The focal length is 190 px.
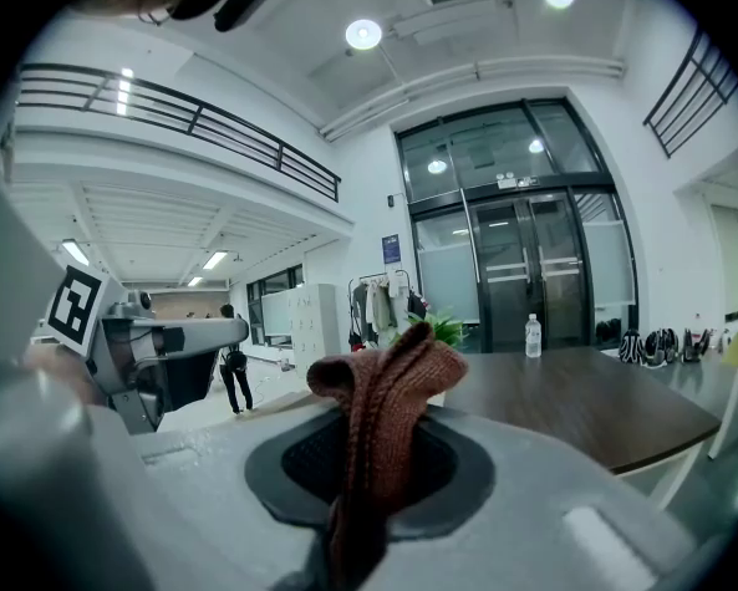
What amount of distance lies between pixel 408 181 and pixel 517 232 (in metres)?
2.01

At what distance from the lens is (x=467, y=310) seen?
2.63 m

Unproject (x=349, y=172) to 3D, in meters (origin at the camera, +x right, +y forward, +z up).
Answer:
(-0.398, 3.307, 2.393)

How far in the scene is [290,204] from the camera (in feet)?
7.29

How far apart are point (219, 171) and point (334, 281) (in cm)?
244.6

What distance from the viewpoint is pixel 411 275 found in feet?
9.16

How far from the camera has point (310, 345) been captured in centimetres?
332.9

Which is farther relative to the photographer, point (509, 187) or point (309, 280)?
point (309, 280)

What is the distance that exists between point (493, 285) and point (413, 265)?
1.23 metres

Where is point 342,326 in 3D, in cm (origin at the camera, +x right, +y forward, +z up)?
(-48.2, 341.2, -57.1)

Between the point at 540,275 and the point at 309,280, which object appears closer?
the point at 540,275

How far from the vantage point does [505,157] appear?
86.92 inches

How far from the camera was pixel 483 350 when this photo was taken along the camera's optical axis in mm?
2473

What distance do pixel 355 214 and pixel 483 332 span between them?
287.0cm

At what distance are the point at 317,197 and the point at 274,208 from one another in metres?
0.76

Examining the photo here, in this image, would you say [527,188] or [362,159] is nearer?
[527,188]

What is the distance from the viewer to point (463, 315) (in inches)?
104.69

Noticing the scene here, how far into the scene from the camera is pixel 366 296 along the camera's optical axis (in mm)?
2644

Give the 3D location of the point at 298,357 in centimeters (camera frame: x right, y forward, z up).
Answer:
(-141.4, 350.6, -122.4)

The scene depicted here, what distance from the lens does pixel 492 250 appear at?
241.0 cm

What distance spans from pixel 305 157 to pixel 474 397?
3.64m
